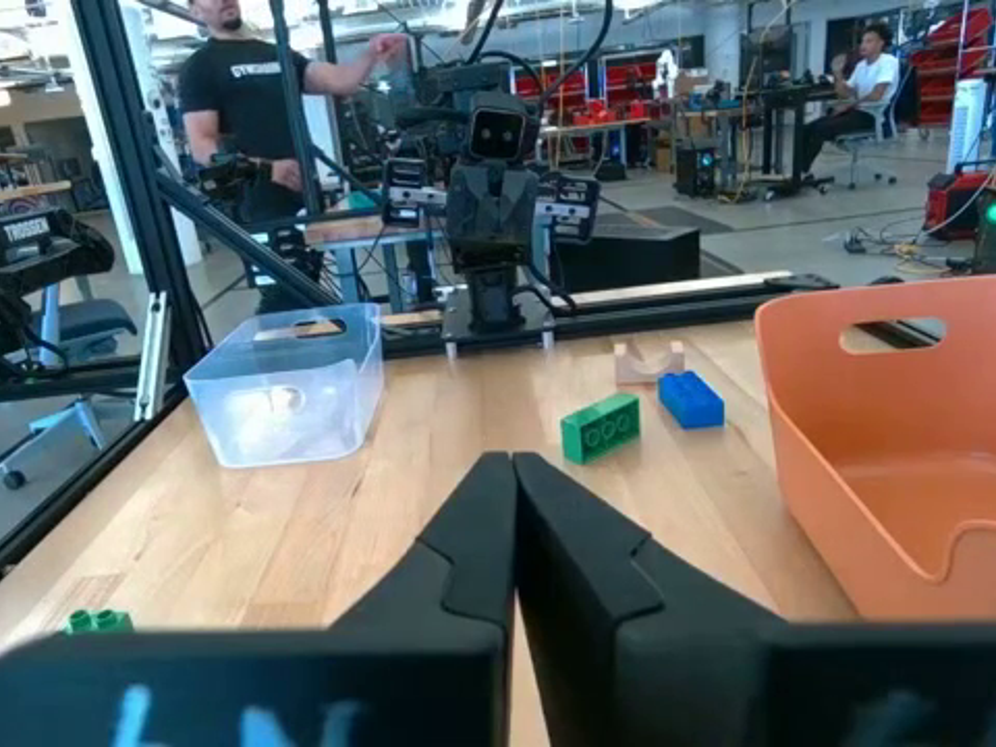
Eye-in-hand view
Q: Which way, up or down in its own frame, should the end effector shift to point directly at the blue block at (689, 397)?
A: down
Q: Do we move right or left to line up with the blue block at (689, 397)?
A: right
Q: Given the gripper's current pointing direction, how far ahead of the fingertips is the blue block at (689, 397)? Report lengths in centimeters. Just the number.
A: 38.7
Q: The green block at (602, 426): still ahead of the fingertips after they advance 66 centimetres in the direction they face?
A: No.
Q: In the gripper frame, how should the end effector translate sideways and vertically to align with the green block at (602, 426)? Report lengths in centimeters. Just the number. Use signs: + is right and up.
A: [+9.6, -15.4]
